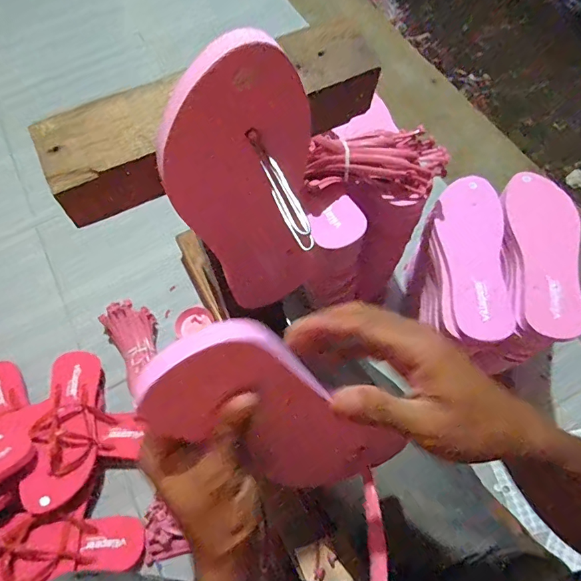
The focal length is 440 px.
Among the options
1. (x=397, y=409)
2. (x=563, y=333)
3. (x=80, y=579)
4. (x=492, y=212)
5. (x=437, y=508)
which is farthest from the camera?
(x=492, y=212)

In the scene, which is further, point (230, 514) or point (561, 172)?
point (561, 172)

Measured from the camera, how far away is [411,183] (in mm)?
549

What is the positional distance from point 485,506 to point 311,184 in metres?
0.392

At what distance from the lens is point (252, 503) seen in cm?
23.7

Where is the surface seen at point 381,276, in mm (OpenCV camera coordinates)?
(175, -26, 836)

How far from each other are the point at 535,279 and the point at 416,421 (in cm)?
43.8

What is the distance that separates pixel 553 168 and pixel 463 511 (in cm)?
133.6

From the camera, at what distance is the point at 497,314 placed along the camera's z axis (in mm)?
552

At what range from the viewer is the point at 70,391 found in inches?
27.77

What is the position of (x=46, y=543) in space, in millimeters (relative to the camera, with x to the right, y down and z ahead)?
(-338, 351, 603)

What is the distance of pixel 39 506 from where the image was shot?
24.33 inches

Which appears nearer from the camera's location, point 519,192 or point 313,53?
point 313,53

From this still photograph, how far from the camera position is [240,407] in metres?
0.215

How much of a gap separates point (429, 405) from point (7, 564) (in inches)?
25.72

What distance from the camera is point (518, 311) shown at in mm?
552

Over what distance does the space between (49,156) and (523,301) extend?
0.542 m

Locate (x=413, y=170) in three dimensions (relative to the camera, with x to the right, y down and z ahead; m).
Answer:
(0.153, -0.150, 0.545)

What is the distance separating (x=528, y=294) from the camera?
561 mm

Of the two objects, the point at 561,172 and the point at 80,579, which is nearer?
the point at 80,579

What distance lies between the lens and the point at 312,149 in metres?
0.520

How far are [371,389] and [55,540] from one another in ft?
2.025

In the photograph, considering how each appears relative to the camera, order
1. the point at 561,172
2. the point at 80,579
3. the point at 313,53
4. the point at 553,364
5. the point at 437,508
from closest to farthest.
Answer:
the point at 313,53, the point at 80,579, the point at 437,508, the point at 553,364, the point at 561,172
